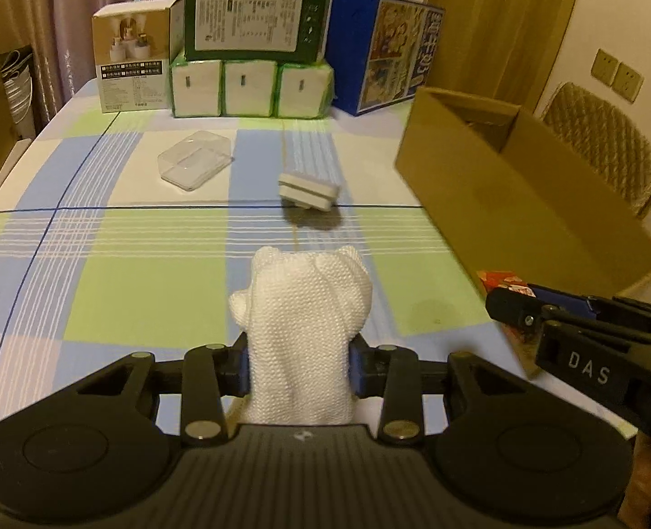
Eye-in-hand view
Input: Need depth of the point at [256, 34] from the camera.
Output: approx. 40.1 centimetres
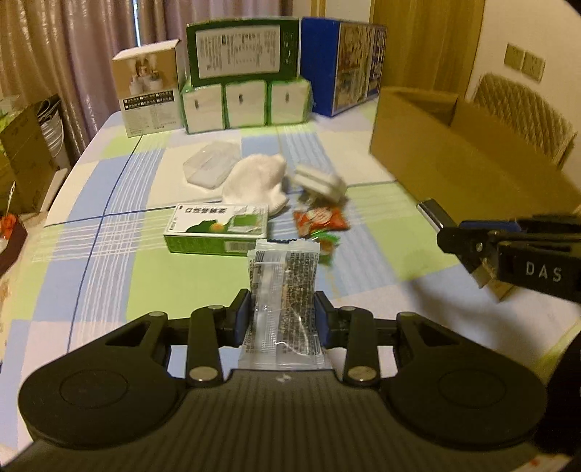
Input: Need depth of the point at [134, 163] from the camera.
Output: approx. 42.9 centimetres
